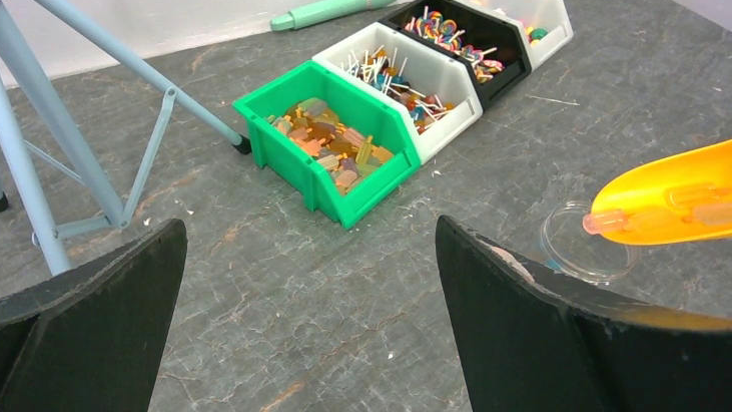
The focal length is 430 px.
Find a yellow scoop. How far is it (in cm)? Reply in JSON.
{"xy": [665, 203], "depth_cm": 28.8}
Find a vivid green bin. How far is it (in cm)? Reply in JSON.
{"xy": [308, 81], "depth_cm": 52.8}
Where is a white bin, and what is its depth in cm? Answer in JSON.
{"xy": [439, 76], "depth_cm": 53.9}
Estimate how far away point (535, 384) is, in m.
0.082
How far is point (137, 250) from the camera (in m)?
0.109
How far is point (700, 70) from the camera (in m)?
0.618
